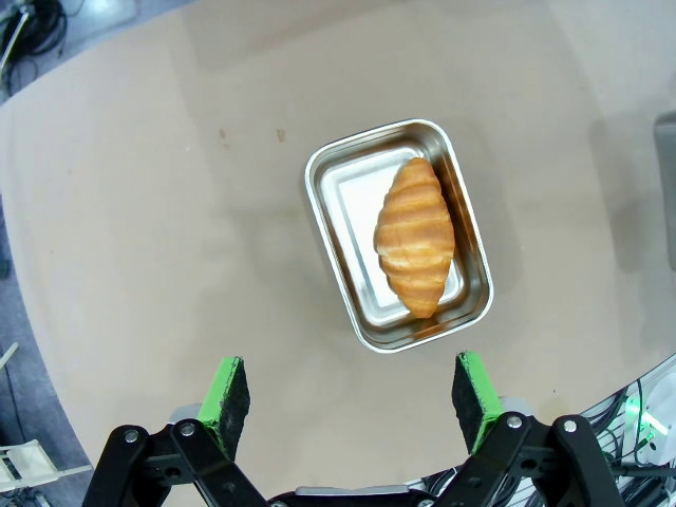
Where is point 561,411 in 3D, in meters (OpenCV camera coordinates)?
(0.278, 0.189, 0.393)

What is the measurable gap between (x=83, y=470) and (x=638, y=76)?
2.137 m

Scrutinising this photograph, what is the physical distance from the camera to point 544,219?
0.366 m

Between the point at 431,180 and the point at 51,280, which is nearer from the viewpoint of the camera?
the point at 431,180

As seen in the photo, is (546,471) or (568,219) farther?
(568,219)

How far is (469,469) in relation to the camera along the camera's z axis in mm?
75

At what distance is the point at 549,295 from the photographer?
375 millimetres

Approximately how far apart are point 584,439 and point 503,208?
1.052ft

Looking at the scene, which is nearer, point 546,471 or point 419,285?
point 546,471

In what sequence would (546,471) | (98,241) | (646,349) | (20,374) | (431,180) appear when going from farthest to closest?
1. (20,374)
2. (646,349)
3. (98,241)
4. (431,180)
5. (546,471)

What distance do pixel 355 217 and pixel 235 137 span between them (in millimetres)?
140

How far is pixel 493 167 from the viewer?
0.359 m

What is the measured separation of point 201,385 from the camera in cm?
37.7

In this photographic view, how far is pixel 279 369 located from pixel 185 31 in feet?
1.220

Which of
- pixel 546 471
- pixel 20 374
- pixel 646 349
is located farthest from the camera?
pixel 20 374

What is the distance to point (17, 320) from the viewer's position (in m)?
1.176

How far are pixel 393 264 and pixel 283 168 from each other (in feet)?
0.450

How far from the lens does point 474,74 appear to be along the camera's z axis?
34.8cm

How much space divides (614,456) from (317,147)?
2.549ft

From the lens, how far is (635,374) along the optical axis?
393mm

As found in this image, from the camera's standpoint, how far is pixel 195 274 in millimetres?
364

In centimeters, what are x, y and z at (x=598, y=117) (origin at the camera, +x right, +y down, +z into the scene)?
(30.7, -16.6, 35.5)

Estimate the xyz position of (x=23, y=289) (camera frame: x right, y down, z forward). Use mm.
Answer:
(-389, 38, 360)
